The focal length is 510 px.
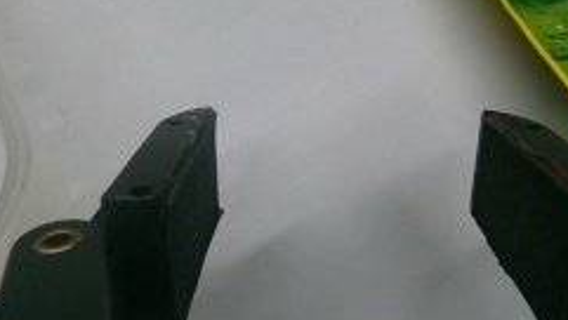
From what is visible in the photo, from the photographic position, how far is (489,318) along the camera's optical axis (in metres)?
0.107

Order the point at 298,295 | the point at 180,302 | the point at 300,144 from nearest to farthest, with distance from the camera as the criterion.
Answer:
the point at 180,302
the point at 298,295
the point at 300,144

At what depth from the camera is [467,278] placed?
112mm

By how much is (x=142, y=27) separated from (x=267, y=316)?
0.331 feet

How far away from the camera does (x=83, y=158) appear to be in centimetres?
13.6

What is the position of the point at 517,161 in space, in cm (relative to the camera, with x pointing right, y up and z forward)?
(3.7, 0.0, 8.1)

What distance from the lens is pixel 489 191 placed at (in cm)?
8.9

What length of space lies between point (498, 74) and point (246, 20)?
0.257 feet

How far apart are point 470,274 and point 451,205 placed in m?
0.017

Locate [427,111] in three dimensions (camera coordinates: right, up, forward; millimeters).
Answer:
(39, 13, 136)

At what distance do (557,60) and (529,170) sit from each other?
53 millimetres

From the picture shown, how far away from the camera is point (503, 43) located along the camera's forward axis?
148 millimetres

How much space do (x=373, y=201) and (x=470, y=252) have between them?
0.080 ft

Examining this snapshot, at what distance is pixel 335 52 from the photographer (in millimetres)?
151

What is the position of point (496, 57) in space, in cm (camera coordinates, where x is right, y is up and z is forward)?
(6.2, 3.0, 14.5)

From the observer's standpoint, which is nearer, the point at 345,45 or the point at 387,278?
the point at 387,278

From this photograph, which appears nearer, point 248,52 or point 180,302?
point 180,302

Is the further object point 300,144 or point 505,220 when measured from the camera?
point 300,144

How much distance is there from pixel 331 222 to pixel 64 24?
0.363 ft

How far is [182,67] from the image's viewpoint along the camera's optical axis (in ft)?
0.498

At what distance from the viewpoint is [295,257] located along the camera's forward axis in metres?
0.117

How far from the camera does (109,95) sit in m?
0.148

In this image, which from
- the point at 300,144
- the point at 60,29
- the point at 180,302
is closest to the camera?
the point at 180,302
